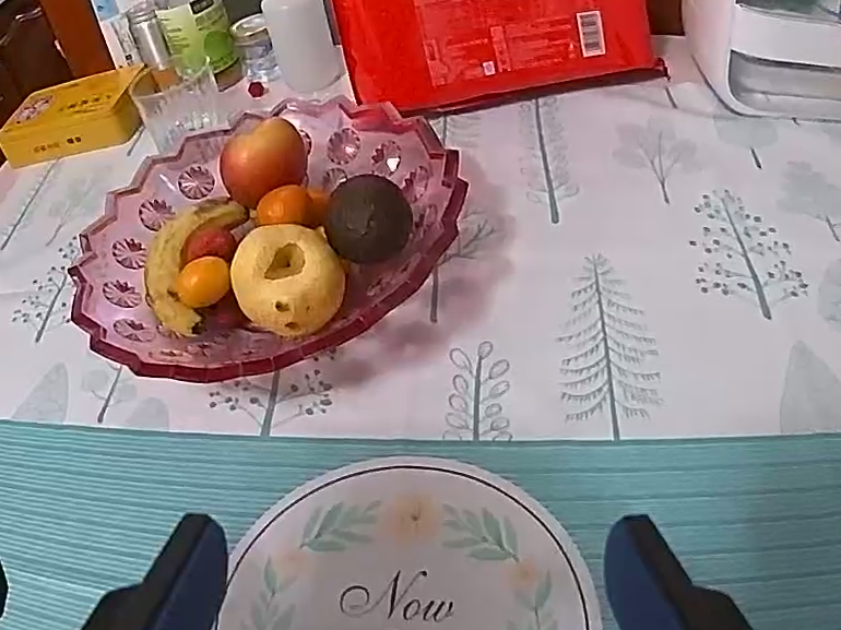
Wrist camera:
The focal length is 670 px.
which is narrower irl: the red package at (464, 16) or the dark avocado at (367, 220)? the dark avocado
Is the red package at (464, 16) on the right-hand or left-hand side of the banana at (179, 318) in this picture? right
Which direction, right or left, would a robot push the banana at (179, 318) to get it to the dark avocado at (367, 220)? right
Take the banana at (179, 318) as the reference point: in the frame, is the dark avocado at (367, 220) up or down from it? up
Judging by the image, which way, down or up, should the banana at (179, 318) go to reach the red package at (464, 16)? up
